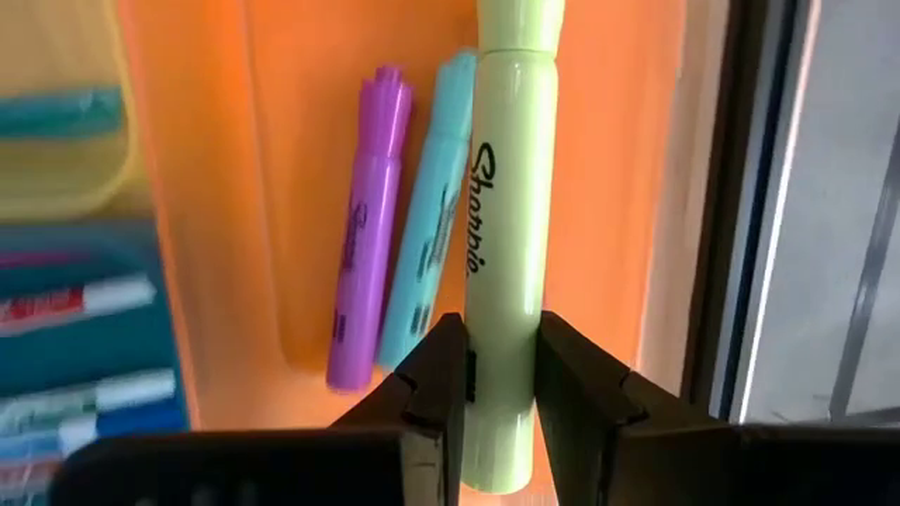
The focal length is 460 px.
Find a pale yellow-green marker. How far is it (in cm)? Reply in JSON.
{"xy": [521, 23], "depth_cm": 8.4}
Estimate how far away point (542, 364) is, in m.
0.090
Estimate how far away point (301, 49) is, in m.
0.158
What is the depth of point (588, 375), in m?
0.073
